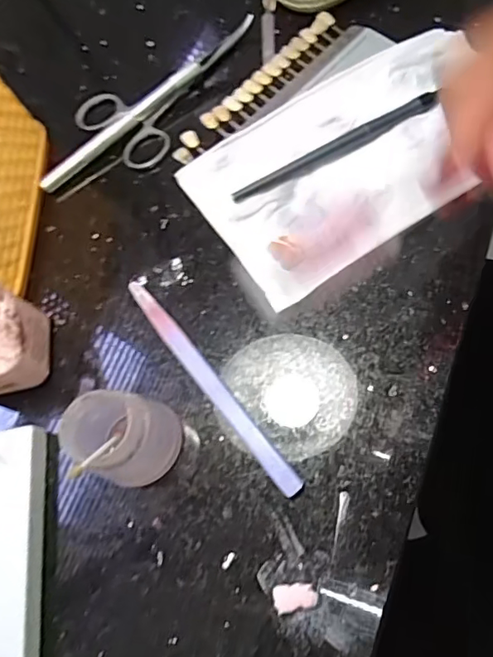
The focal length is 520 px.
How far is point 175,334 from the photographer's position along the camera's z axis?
0.913ft

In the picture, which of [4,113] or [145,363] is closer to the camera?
[145,363]

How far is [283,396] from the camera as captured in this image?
0.252 metres

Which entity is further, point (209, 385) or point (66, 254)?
point (66, 254)

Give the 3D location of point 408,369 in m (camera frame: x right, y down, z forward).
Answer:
(0.081, 0.020, 0.239)

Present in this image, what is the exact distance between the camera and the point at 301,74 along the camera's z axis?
32.2cm

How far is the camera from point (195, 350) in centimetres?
27.1

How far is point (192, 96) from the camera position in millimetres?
345

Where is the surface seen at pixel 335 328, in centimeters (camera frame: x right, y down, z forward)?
(4.9, 0.0, 25.7)

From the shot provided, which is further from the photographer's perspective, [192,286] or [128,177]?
[128,177]

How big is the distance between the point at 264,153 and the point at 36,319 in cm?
14.7

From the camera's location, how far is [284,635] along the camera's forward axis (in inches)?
8.40

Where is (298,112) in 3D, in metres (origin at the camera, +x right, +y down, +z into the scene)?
(0.035, -0.123, 0.302)

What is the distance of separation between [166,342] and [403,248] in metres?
0.130

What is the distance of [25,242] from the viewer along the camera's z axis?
31.8 cm

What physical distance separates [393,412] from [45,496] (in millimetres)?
163

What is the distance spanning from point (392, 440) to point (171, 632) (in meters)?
0.122

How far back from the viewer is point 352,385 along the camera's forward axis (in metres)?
0.244

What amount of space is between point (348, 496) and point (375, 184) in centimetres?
16.5

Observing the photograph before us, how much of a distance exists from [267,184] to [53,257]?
0.407 feet

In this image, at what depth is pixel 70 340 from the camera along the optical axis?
0.979 ft
